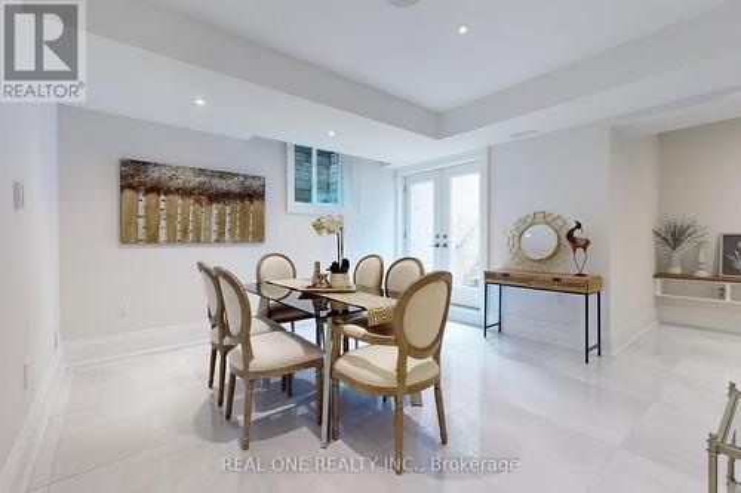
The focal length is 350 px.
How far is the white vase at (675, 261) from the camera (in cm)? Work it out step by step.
Endpoints: (673, 249), (675, 274)
Actual span ~ 30.1 cm
Apparent span = sqrt((675 - 673)**2 + (274 - 249)**2) = 25 px
Distance = focal length * actual span / apparent span = 350 * 30.1 / 25 = 421.4 cm
